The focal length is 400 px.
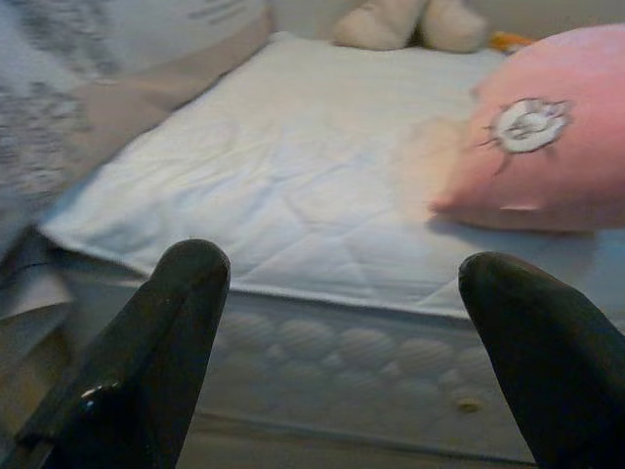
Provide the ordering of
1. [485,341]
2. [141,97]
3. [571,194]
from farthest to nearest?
[141,97], [571,194], [485,341]

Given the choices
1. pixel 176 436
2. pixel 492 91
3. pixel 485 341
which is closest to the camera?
pixel 176 436

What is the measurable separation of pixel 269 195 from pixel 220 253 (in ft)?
1.22

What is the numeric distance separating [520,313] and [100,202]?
45.4 centimetres

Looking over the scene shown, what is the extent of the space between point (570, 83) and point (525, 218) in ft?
0.48

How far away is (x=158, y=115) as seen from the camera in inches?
23.83

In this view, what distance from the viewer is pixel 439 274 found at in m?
0.41

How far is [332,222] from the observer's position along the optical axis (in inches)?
17.34

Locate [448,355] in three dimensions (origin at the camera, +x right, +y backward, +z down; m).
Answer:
(0.144, -0.434, 0.129)

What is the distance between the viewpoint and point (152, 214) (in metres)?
0.43

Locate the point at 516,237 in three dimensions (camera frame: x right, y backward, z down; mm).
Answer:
(213, -424, 1)

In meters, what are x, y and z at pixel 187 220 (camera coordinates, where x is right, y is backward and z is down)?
(-0.141, -0.434, -0.019)

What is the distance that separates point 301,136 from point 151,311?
1.828ft

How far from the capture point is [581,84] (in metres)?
0.39

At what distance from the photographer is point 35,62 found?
16.89 inches

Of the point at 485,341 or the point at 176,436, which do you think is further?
the point at 485,341

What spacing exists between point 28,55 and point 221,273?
1.582 ft

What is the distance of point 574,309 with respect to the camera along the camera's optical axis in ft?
0.23

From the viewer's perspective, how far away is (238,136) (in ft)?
1.92

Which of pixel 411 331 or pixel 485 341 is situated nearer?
pixel 485 341

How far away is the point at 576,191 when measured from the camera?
1.161 feet

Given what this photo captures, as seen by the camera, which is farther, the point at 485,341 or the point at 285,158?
the point at 285,158

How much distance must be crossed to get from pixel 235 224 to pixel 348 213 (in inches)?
4.92
